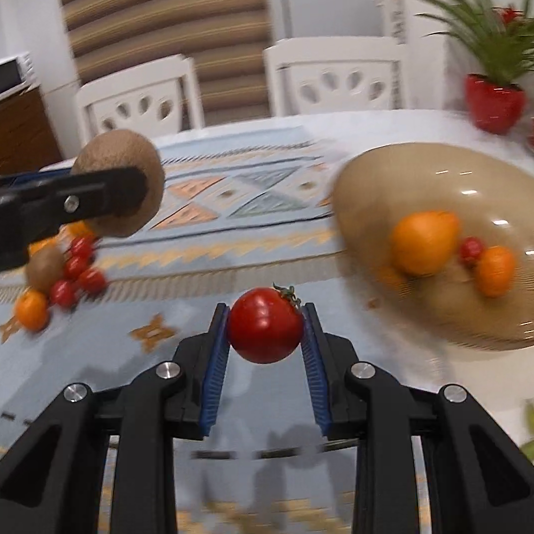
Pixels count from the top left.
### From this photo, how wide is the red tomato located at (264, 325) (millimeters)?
28

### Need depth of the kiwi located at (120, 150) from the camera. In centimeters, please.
12.6

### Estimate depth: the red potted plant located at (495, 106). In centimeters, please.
45.7

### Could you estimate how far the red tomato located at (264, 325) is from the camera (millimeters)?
105

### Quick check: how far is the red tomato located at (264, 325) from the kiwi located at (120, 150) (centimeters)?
9.9

